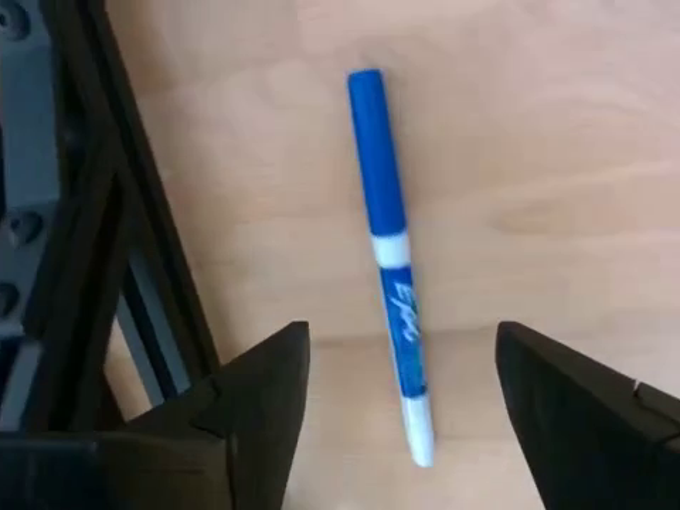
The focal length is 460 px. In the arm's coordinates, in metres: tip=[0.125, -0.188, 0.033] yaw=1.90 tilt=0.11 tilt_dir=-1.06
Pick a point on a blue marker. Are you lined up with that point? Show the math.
Blue marker: at (386, 207)
Going straight down, the gripper lands at: (392, 281)
Gap right in the picture ≈ -0.003 m
Gap up in the picture ≈ 0.023 m
Picture right, in the arm's axes = (cos(yaw), sin(yaw)) = (cos(1.90), sin(1.90)) = (-0.323, 0.946)
Picture up, in the arm's axes = (-sin(yaw), cos(yaw)) = (-0.946, -0.323)
Move = gap right × picture right + gap up × picture up = -0.003 × (-0.323, 0.946) + 0.023 × (-0.946, -0.323) = (-0.021, -0.010) m
New position = tip + move = (0.125, -0.188) + (-0.021, -0.010) = (0.104, -0.198) m
Length of the move = √((-0.021)² + (-0.010)²) = 0.023 m
Lined up (within 0.02 m)? 0.023 ≥ 0.02, so no
